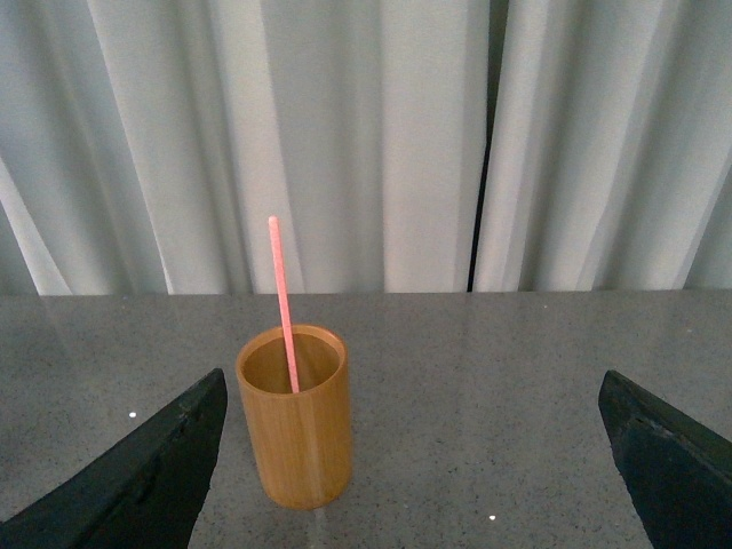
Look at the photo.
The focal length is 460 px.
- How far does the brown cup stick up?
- 0.130 m
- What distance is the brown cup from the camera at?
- 0.321 m
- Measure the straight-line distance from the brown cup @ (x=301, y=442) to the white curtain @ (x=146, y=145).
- 0.407 m
